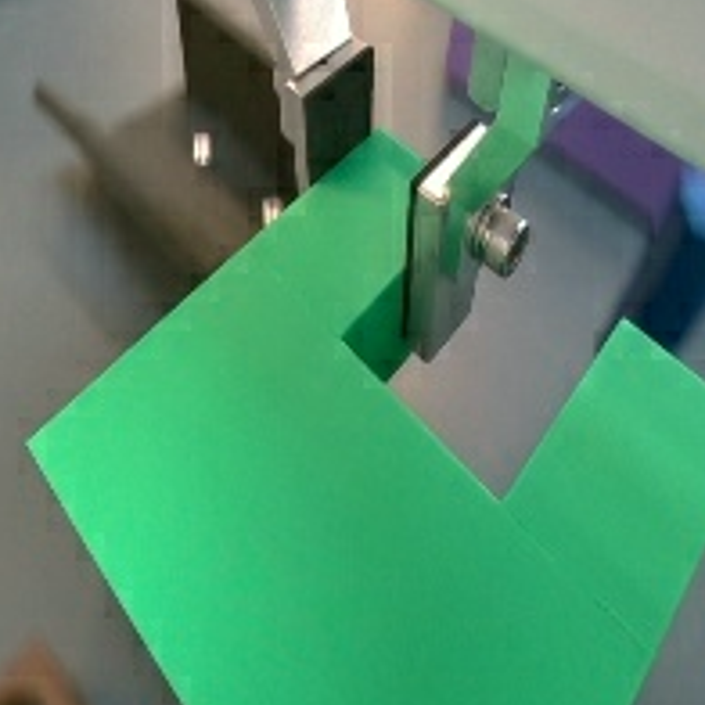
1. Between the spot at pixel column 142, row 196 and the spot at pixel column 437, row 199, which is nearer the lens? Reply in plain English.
The spot at pixel column 437, row 199.
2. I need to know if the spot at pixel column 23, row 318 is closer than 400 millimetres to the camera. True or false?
true
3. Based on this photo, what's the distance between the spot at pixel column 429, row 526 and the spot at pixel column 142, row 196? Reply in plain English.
Best guess: 170 millimetres.
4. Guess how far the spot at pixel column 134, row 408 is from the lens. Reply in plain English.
Roughly 116 millimetres.
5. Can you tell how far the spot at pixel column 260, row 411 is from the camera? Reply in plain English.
About 116 millimetres.
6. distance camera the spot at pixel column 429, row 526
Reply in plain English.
Its depth is about 104 millimetres.
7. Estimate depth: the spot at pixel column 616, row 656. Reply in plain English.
Approximately 94 millimetres.
